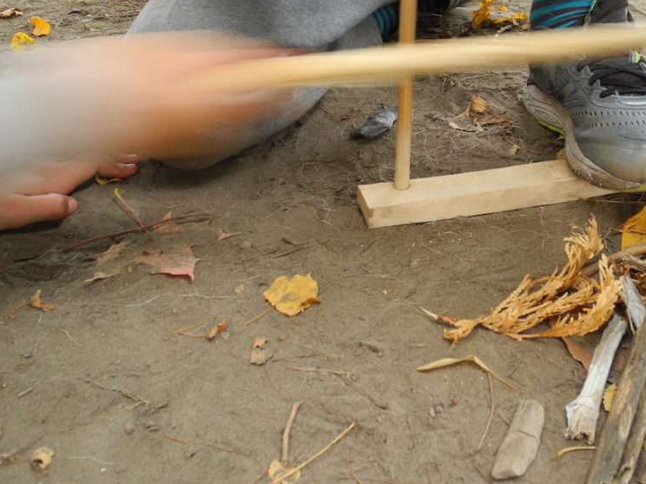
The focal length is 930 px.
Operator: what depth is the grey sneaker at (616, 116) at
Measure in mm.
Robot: About 728 millimeters
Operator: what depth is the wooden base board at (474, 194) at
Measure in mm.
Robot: About 703 millimeters
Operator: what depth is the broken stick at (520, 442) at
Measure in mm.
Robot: About 538 millimeters
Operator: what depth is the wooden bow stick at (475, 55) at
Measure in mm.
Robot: About 559 millimeters
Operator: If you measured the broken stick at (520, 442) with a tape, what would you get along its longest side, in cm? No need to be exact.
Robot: About 5 centimeters
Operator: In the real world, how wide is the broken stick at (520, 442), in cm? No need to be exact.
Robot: About 2 centimeters
